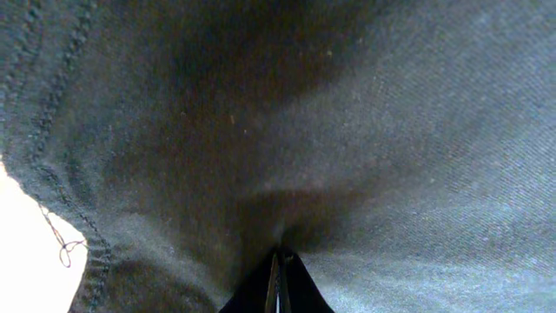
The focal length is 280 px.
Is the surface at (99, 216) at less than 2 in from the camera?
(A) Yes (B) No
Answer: B
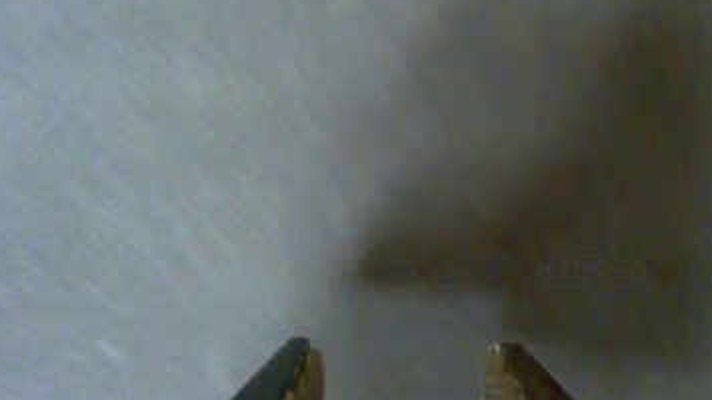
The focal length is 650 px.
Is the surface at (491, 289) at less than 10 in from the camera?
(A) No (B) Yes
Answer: B
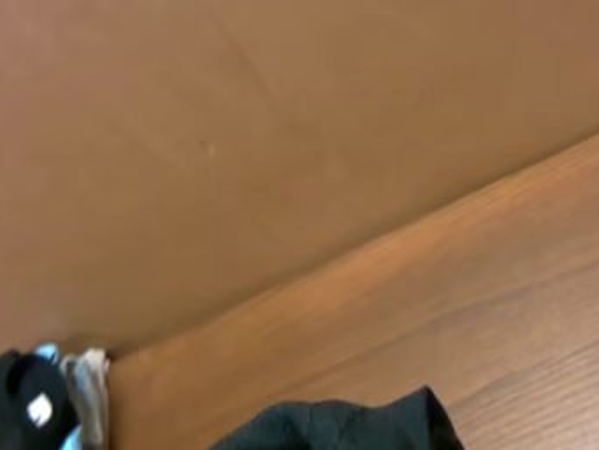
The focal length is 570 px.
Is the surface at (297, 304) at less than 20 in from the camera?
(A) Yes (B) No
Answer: B
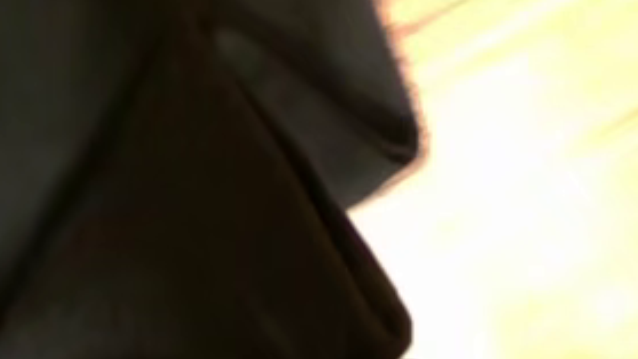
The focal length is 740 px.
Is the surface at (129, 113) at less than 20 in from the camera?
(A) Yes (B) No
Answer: A
